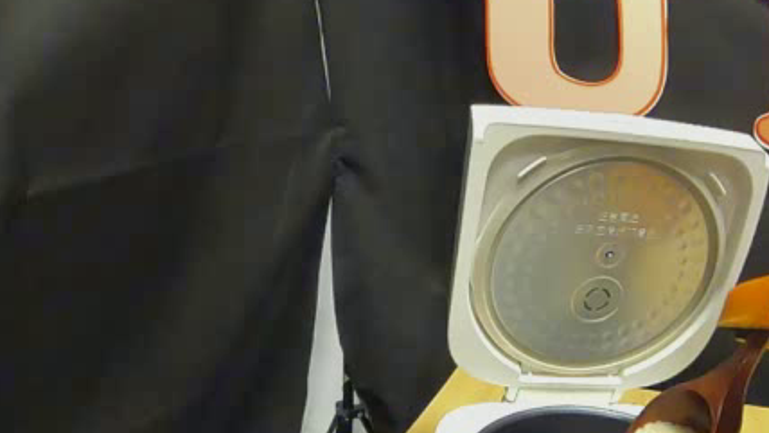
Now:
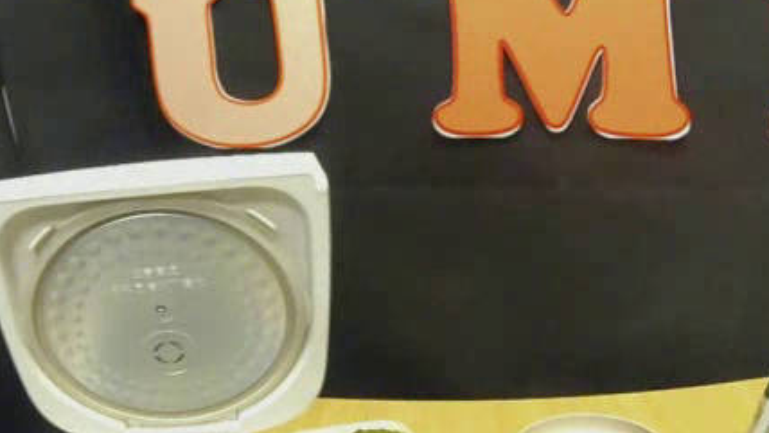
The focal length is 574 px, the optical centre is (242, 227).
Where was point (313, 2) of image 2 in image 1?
out of view
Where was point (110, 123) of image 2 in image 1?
[425, 83]
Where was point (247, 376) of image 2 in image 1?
[646, 333]
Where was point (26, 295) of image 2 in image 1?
[493, 222]
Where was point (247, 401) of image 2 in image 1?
[634, 358]
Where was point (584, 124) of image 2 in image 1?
out of view
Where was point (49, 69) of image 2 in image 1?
[373, 21]
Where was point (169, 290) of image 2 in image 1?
[622, 238]
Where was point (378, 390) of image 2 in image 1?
hidden
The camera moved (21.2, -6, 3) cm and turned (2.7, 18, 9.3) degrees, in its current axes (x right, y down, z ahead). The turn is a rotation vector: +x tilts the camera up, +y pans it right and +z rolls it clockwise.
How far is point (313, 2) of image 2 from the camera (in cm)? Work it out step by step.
Same point in image 1: out of view, so can't triangulate
Estimated depth ≈ 74.8 cm
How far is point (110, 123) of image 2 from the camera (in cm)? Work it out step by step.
Same point in image 1: (425, 83)
Lens distortion: too large to triangulate
Estimated depth ≈ 95.6 cm
